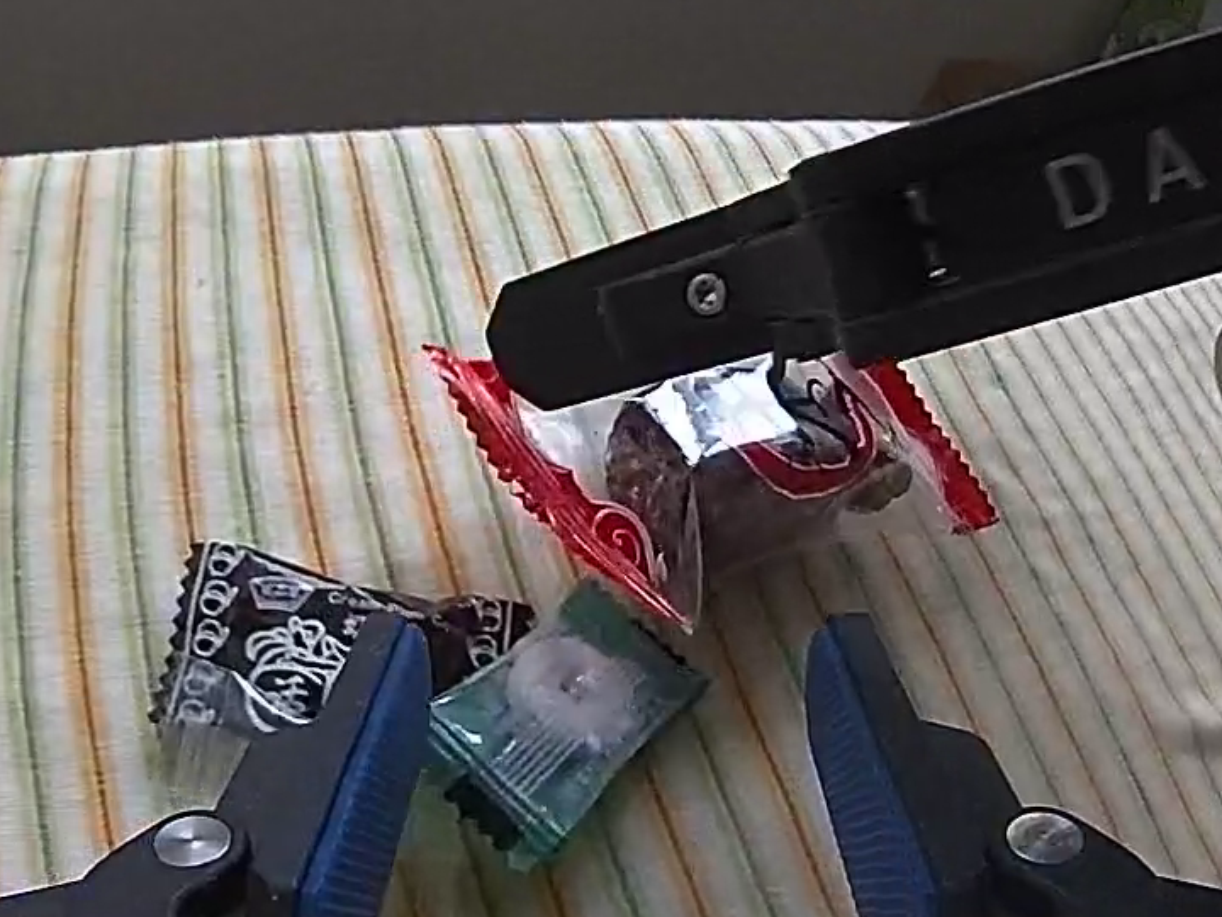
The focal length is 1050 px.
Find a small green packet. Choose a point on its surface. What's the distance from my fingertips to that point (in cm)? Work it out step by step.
Where the fingertips would meet: pixel (617, 646), depth ~ 13.1 cm
Small green packet: pixel (530, 741), depth ~ 13.2 cm
Ahead = object depth - fingertip depth = 13.2 - 13.1 = 0.1 cm
Right of the fingertips ~ -1.2 cm
Down from the fingertips ~ 1.4 cm
Distance = sqrt(ahead**2 + right**2 + down**2) = sqrt(0.1**2 + (-1.2)**2 + 1.4**2) = 1.8 cm
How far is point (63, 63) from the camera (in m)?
0.532
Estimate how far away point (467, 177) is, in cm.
21.3
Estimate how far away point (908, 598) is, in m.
0.174
